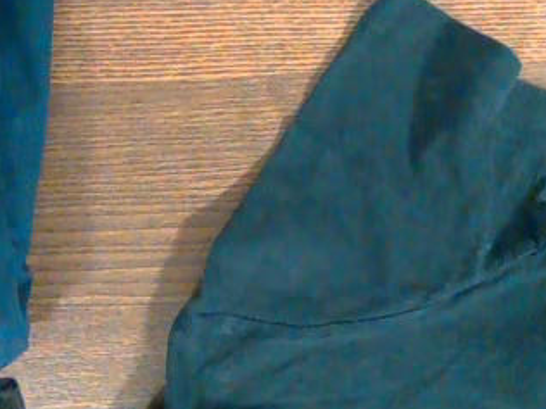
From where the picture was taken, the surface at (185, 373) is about 26.3 centimeters away.
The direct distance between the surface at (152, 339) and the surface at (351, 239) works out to 10.6 centimeters.
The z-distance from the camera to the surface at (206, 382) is 26.5 centimeters.
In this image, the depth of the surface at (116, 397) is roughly 27.0 centimeters.
